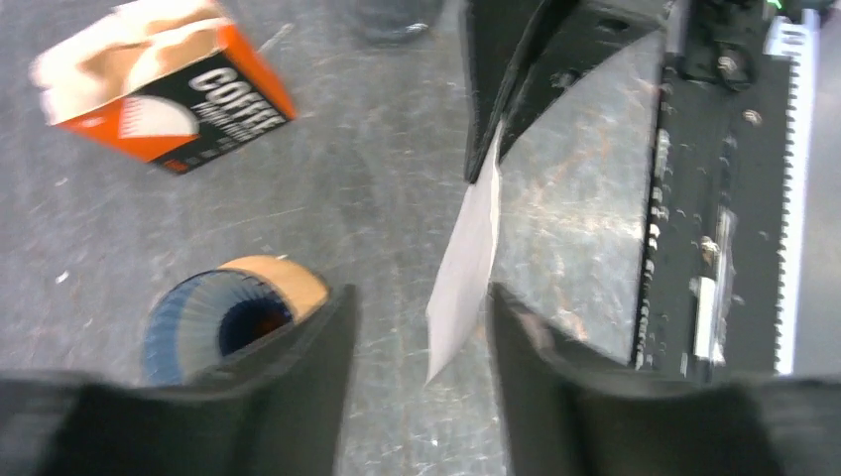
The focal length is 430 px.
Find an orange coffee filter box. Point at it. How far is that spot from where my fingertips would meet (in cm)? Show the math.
Where the fingertips would meet: pixel (421, 293), depth ≈ 14.9 cm
Orange coffee filter box: pixel (159, 83), depth ≈ 30.4 cm
Ahead = object depth − fingertip depth = 30.4 − 14.9 = 15.5 cm
Right of the fingertips ≈ -19.0 cm
Down from the fingertips ≈ -13.0 cm
Distance = √(ahead² + right² + down²) = √(15.5² + (-19.0)² + (-13.0)²) = 27.8 cm
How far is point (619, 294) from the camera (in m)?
0.386
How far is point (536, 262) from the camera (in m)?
0.394
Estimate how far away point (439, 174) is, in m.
0.410
